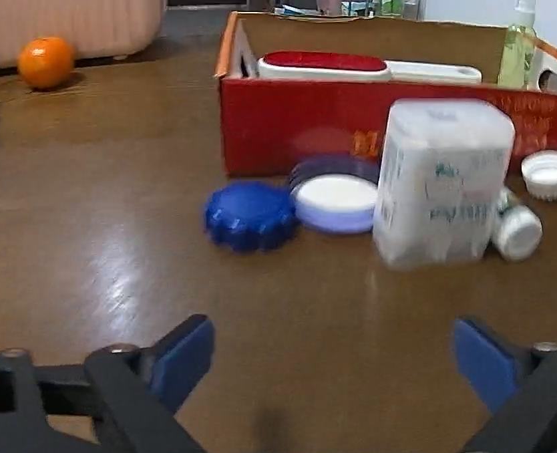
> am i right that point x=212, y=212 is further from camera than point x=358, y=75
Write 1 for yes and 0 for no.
0
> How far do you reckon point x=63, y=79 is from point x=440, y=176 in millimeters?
436 mm
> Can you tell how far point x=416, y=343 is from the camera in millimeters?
217 mm
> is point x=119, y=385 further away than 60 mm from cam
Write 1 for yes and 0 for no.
1
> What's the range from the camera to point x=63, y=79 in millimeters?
496 mm
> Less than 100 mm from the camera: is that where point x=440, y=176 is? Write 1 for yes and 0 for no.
0
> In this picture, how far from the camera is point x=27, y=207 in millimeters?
305 mm
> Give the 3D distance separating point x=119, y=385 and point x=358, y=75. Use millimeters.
416 mm
